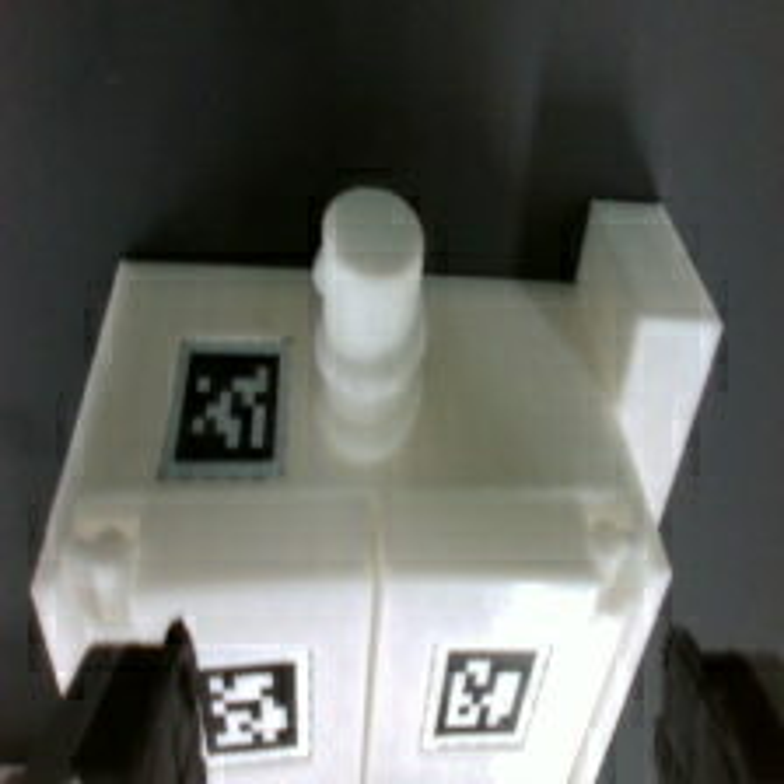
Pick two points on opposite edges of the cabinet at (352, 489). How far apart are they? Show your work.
Actual span ≈ 14.2 cm
Edge pixels: (63, 474), (664, 506)
Span in pixels = √((664 − 63)² + (506 − 474)²) = 602 px
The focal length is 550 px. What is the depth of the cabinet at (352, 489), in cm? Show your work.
Depth = focal length × actual span / span in pixels = 550 × 14.2 / 602 = 13.0 cm
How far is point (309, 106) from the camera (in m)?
0.13
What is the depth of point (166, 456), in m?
0.11
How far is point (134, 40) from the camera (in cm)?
12.0
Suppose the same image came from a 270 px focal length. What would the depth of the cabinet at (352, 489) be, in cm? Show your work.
Depth = focal length × actual span / span in pixels = 270 × 14.2 / 602 = 6.4 cm
